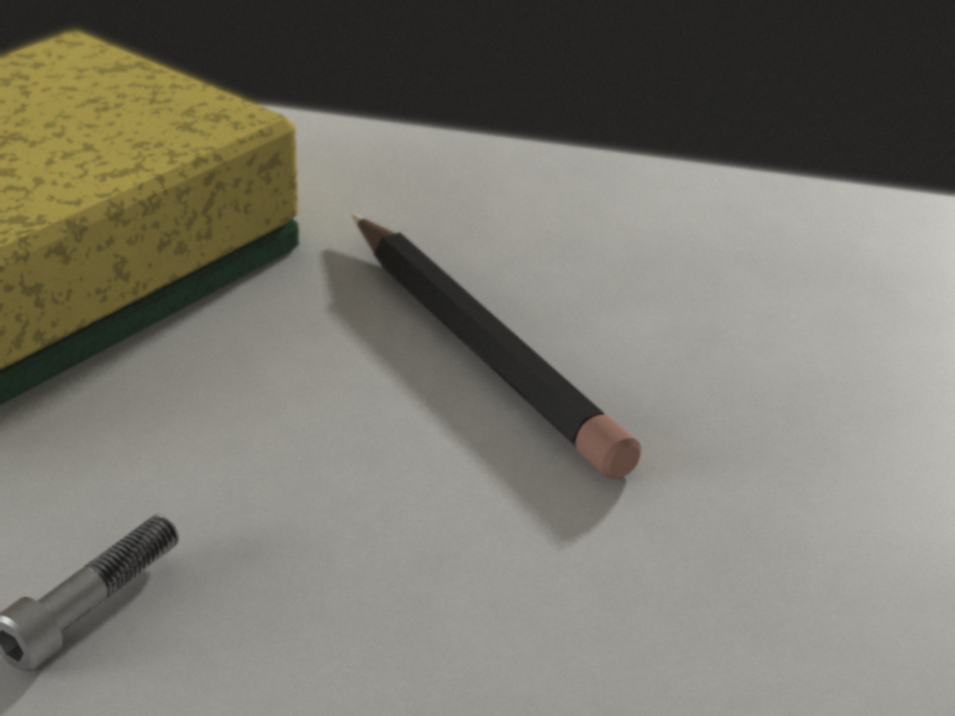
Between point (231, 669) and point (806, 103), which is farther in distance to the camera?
point (806, 103)

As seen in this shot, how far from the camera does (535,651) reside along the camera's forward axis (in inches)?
9.80

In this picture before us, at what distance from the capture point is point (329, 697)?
240mm

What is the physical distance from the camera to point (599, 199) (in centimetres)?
36.5

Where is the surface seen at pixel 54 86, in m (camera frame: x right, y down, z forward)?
(-0.083, -0.054, 0.337)

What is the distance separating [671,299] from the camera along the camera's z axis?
0.332 m

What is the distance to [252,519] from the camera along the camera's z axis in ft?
0.893

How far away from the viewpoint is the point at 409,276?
32.6 centimetres

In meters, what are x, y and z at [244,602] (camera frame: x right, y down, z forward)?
(-0.035, 0.037, 0.256)

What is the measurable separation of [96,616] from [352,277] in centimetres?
10.4

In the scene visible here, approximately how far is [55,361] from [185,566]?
0.058 meters

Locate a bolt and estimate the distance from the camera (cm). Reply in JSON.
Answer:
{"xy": [79, 594], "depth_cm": 24.6}

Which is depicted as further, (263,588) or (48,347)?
(48,347)

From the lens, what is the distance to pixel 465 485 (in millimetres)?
281

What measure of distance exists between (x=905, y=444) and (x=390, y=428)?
8.9cm

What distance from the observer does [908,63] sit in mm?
2695
